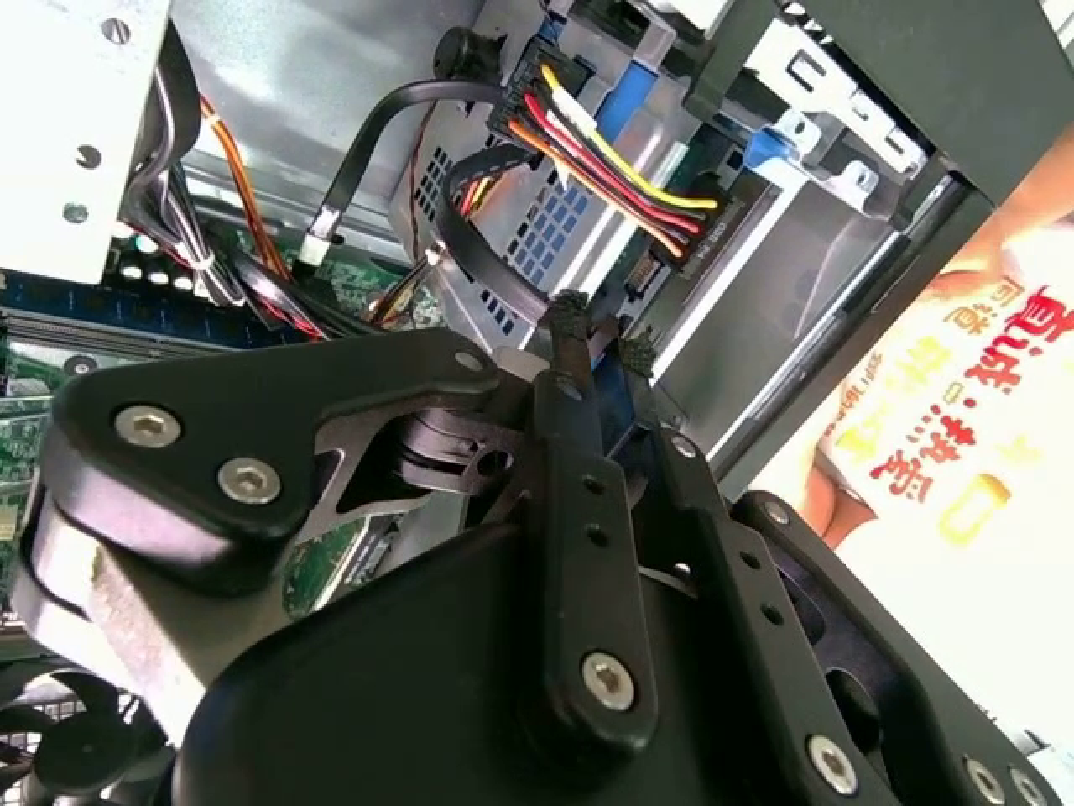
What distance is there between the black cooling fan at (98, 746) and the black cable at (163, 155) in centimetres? 28.0
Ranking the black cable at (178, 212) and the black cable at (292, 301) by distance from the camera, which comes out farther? black cable at (292, 301)
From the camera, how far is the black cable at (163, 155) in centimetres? 14.8
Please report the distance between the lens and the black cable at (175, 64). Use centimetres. 13.1
